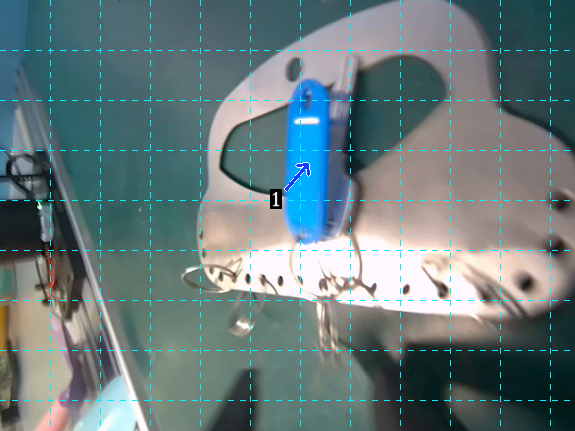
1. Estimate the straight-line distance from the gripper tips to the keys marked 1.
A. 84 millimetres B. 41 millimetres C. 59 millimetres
C
